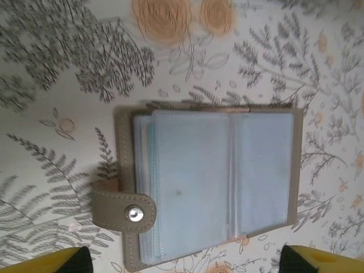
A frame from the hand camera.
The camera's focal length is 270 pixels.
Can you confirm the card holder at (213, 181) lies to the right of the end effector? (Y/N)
Y

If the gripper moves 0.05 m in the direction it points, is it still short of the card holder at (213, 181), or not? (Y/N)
Y

